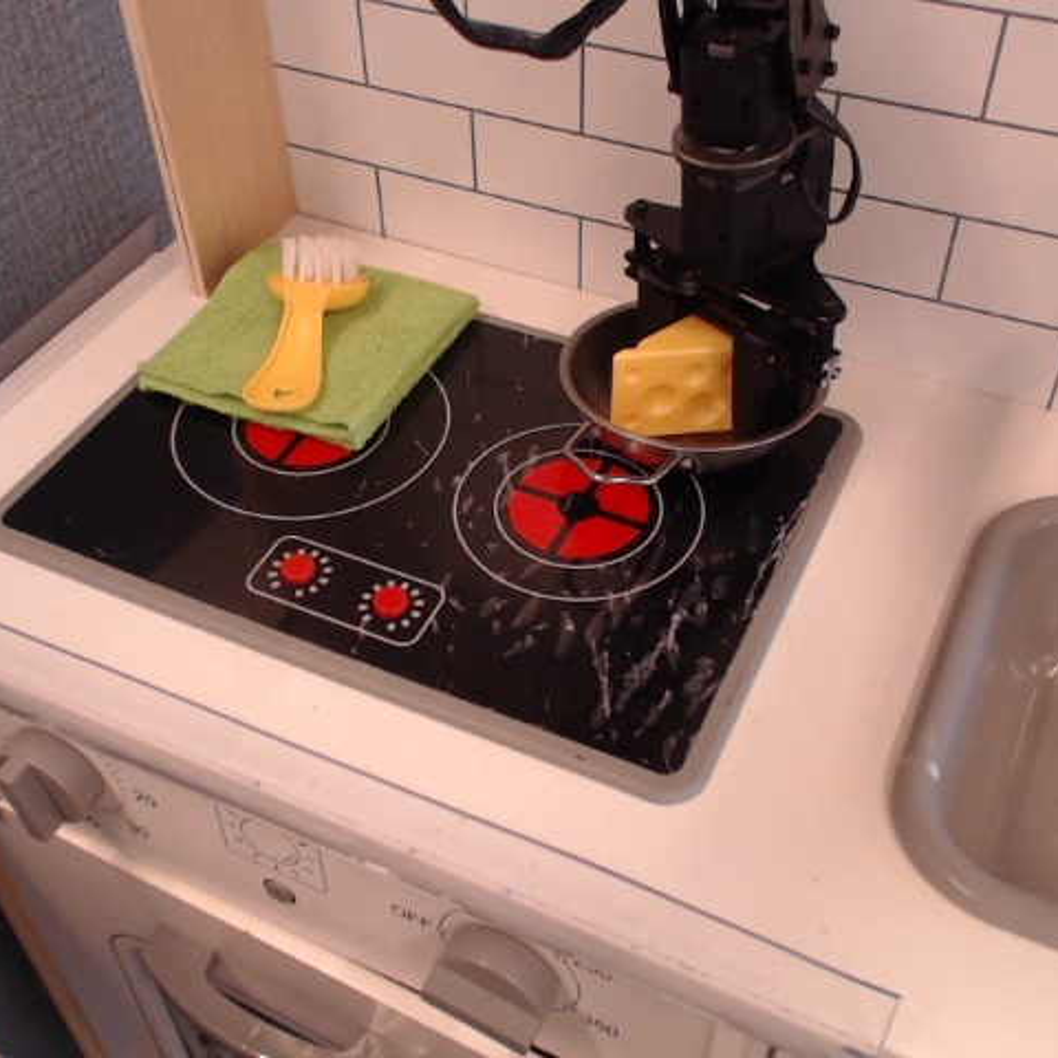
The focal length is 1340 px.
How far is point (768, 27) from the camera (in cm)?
41.7
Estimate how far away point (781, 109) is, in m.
0.43
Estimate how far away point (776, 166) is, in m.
0.43
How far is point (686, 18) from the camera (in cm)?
42.8
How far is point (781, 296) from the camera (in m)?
0.45
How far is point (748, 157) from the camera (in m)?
0.43
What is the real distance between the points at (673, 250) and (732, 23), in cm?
8.4
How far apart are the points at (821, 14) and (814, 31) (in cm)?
0.6
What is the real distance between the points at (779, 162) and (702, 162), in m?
0.03
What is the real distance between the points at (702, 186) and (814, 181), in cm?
4.0
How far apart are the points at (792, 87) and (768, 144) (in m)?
0.02
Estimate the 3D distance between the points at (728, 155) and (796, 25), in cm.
4.6
